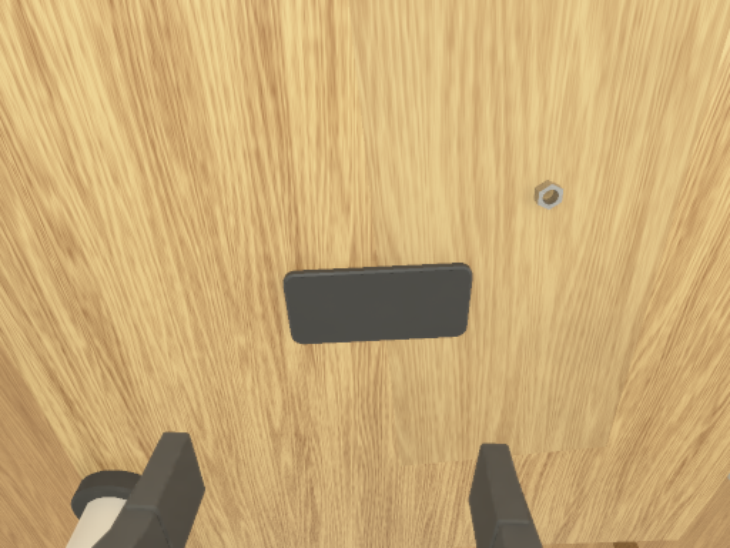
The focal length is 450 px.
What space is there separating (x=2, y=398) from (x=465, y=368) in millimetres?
1575

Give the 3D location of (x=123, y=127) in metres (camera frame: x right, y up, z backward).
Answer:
(-0.149, 0.090, -0.276)

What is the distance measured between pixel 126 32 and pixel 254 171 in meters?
0.101

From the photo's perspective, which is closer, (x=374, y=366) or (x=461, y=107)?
(x=461, y=107)

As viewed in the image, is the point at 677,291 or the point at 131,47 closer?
the point at 131,47

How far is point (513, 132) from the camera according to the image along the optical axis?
11.23 inches

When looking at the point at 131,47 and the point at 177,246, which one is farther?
the point at 177,246

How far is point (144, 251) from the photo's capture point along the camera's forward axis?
1.063 feet

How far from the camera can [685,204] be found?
0.317 m

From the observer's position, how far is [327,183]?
0.300 m

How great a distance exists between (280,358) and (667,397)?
0.367 metres

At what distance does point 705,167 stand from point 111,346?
0.462 metres

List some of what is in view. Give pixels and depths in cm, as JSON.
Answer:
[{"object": "phone", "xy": [378, 303], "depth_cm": 34.5}, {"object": "nut", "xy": [552, 199], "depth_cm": 30.7}]

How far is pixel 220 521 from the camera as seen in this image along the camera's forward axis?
1.711 ft

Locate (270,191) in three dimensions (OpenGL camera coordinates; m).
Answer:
(-0.064, 0.055, -0.302)

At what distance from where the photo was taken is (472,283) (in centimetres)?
34.8

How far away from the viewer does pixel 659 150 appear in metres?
0.295

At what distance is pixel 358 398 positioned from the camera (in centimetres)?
41.6
